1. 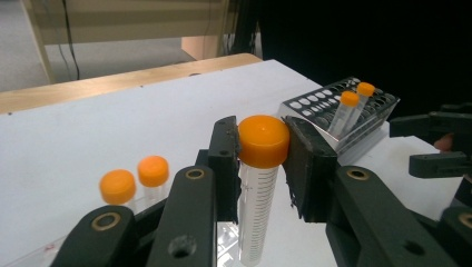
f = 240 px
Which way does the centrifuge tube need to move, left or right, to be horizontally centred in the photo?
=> right
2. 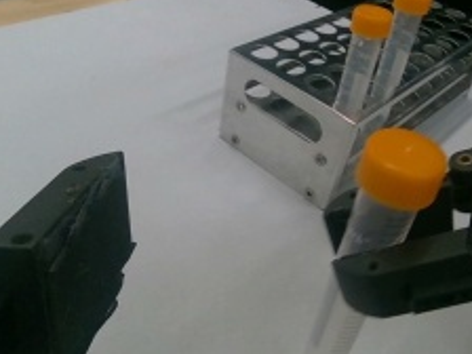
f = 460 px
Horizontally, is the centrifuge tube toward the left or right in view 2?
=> right
